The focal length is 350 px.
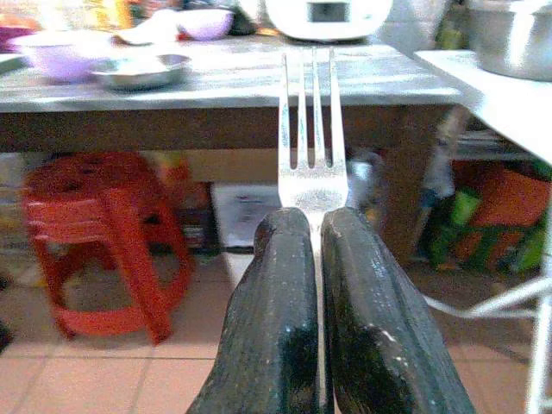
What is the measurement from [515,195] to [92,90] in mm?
1017

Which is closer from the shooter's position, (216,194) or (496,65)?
(496,65)

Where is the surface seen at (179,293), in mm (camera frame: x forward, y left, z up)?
(1026, 277, -266)

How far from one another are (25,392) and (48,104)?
2.556ft

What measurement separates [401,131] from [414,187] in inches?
4.34

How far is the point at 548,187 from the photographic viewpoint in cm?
90.3

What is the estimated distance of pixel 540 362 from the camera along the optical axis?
67.7 centimetres

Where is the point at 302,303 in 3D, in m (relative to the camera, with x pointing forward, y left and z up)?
(0.060, -0.005, -0.017)

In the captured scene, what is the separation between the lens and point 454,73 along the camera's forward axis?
602 mm

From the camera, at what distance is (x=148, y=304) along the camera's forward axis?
0.919m

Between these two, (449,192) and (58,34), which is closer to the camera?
(58,34)

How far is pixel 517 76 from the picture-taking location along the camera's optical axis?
558mm

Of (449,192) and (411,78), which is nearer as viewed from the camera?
(411,78)

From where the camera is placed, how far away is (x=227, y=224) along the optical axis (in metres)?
1.003

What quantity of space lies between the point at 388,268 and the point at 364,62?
65.8 centimetres

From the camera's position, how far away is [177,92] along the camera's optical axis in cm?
52.1

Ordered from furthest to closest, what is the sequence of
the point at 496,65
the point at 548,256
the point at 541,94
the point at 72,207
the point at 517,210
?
the point at 517,210, the point at 72,207, the point at 548,256, the point at 496,65, the point at 541,94

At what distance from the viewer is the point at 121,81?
0.514m

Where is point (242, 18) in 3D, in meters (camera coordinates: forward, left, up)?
(0.982, 0.088, 0.517)

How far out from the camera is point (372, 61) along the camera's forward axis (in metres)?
0.655

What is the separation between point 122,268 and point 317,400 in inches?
34.89

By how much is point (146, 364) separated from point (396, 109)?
88.1 centimetres

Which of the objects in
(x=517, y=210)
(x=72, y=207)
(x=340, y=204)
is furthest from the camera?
(x=517, y=210)
